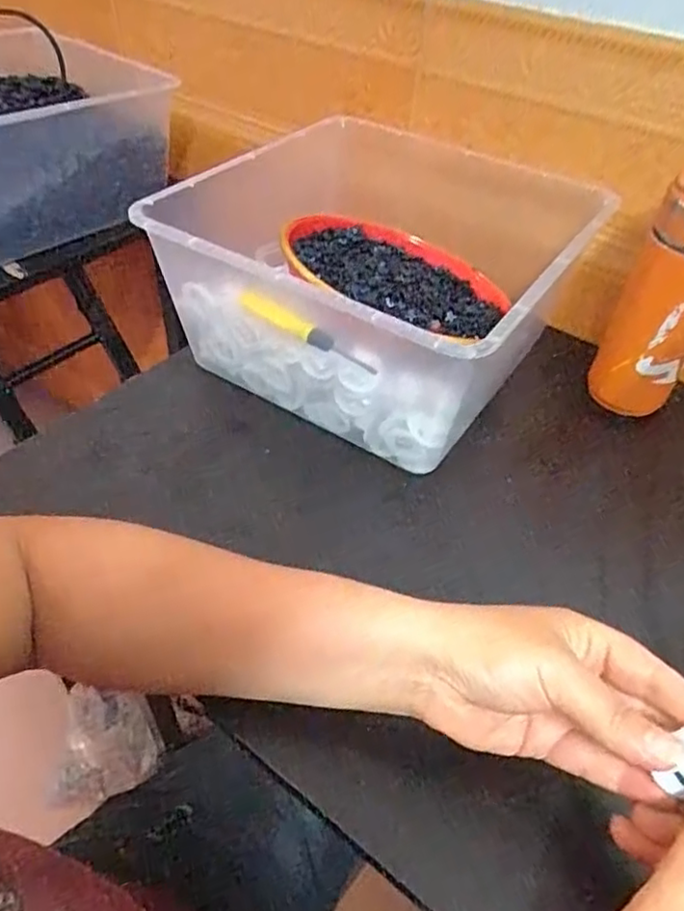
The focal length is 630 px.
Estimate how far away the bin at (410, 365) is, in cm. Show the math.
Endpoints: (140, 199), (506, 381)
Real span: about 35.3 cm
Apparent span = sqrt((506 - 140)^2 + (381 - 199)^2) = 409 px
Depth = focal length * real span / apparent span = 630 * 35.3 / 409 = 54.4 cm
